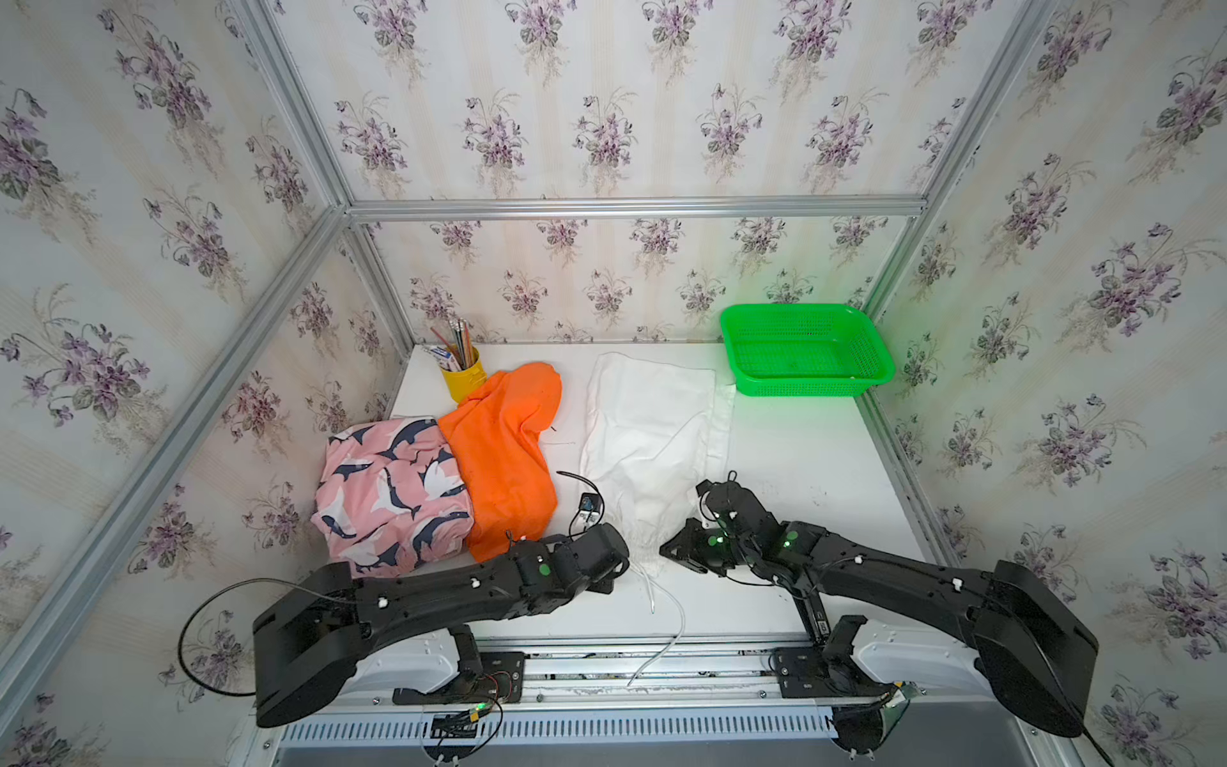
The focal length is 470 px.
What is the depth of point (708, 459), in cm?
99.8
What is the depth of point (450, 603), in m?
0.50
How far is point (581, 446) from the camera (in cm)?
101.4
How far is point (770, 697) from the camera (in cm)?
73.5
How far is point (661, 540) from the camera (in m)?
0.86
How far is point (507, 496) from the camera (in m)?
0.92
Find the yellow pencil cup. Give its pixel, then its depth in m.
(462, 383), 1.054 m
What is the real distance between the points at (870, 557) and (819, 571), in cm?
6.0
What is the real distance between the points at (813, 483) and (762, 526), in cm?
38.3
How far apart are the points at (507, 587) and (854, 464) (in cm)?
80.6
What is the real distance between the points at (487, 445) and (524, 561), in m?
0.44
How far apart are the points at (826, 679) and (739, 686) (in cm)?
13.5
